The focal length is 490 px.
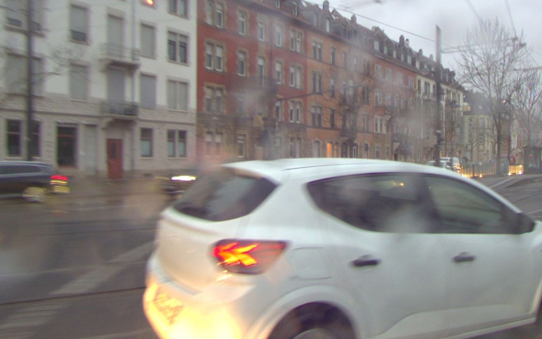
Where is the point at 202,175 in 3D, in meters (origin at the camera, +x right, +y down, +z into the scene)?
(-0.38, 0.03, 2.77)

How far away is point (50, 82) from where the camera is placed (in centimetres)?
3009

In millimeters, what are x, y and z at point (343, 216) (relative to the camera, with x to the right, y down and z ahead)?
(464, 288, 3083)

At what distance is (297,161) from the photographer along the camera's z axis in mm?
3103

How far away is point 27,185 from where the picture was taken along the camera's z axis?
17.8 metres

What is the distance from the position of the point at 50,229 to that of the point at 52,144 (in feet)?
72.2

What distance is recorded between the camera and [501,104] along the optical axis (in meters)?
34.6

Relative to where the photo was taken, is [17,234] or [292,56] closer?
[17,234]

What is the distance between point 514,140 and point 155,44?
29441 millimetres

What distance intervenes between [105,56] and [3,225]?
23.2 m

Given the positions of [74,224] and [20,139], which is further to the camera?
[20,139]

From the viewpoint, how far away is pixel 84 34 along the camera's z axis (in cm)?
3186

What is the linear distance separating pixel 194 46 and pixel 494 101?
2308 cm

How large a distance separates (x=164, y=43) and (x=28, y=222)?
27536 millimetres

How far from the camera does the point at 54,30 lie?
30.2m

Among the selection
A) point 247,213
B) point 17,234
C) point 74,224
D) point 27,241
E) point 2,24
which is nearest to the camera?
point 247,213

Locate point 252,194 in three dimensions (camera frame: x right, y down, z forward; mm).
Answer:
(-108, 143, 2925)

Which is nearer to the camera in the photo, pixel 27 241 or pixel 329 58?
pixel 27 241

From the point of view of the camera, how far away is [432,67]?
25.2m

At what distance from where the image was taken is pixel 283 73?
48.2 meters

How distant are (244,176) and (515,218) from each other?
92.6 inches

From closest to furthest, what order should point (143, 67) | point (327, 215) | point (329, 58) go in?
1. point (327, 215)
2. point (143, 67)
3. point (329, 58)

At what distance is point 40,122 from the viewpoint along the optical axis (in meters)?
29.8
